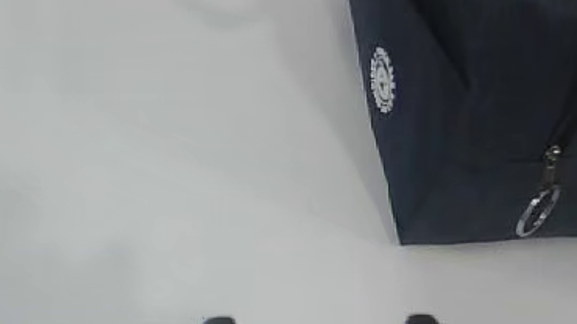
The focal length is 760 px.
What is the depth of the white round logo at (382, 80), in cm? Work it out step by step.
True size ≈ 3.3 cm
Edges: (382, 49), (382, 112)
Apparent size = 112 - 49 = 63 px
Depth = focal length * true size / apparent size = 760 * 3.3 / 63 = 39.8 cm
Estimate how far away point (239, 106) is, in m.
0.472
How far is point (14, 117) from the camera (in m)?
0.470
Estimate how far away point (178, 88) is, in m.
0.481
